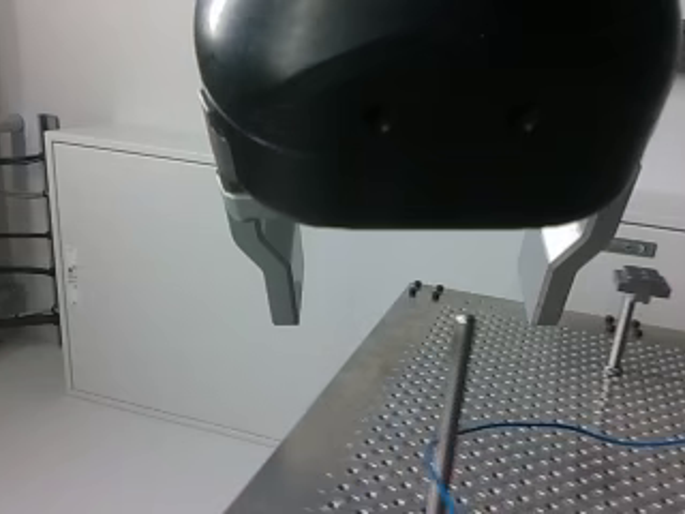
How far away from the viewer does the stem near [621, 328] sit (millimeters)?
637 mm
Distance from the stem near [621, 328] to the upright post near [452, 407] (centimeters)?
34.5 cm
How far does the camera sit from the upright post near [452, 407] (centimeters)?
36.8 cm
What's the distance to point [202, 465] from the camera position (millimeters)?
1539 mm
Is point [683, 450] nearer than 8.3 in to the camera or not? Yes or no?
no
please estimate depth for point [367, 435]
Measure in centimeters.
51.4 cm
